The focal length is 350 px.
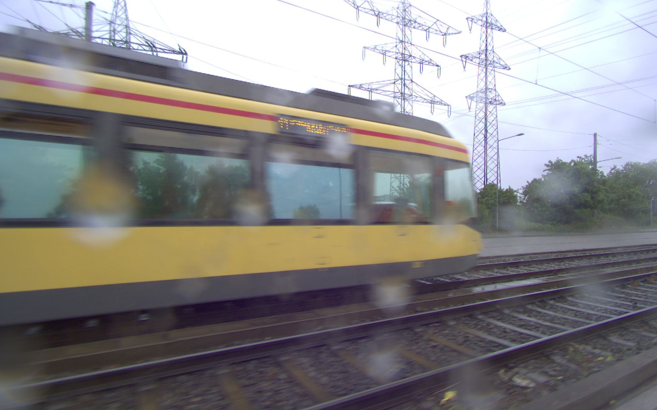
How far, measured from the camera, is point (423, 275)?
6.52 m

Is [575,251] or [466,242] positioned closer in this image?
[466,242]

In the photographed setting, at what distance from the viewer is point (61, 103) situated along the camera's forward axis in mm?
3937

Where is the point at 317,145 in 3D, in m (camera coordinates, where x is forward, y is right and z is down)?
(5.55, -0.16, -0.90)

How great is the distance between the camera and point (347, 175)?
225 inches

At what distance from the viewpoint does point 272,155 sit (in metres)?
7.53

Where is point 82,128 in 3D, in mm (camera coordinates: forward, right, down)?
(4036, -2770, -824)

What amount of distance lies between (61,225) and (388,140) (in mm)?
4811

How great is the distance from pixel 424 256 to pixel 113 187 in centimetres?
503

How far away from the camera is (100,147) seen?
4.15 meters

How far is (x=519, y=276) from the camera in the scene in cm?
890

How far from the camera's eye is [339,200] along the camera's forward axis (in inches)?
223

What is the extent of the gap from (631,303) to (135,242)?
327 inches

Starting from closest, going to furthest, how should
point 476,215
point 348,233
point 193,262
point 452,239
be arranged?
point 193,262 < point 348,233 < point 452,239 < point 476,215

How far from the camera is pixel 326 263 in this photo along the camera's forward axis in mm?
5515

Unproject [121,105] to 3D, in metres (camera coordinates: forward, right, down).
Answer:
(4.20, -2.44, -1.12)

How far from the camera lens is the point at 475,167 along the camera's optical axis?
294 inches

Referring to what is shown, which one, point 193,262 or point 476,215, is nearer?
point 193,262

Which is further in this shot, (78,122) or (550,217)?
(550,217)

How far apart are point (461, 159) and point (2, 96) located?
7.14 m

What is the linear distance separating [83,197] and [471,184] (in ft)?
21.9

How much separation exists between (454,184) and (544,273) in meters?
4.80

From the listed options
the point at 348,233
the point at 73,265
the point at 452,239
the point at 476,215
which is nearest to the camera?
the point at 73,265
